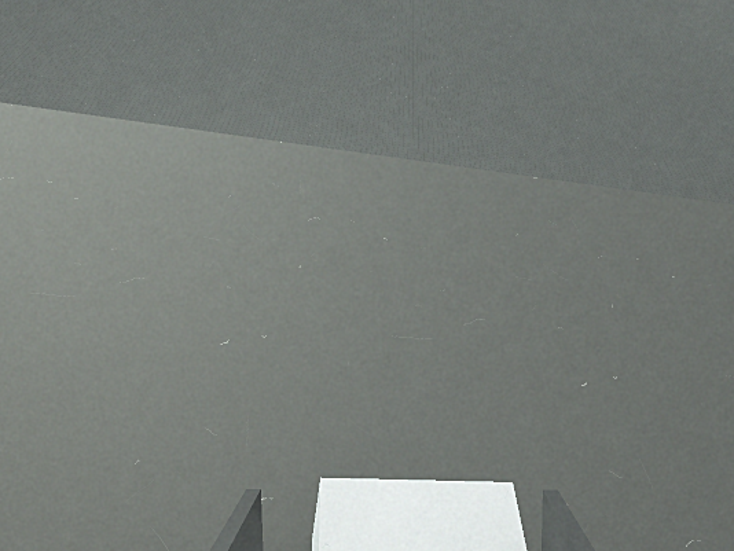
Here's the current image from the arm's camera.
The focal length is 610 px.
depth of pixel [452, 161] - 196.9 cm
viewer distance to pixel [697, 302] - 31.7 cm
distance from camera to pixel [323, 61] - 235.6 cm
true distance pixel [323, 61] to pixel [153, 287] - 223.4 cm
pixel [153, 287] observed depth - 27.8 cm
pixel [81, 231] or pixel [593, 499] farther away - pixel [81, 231]
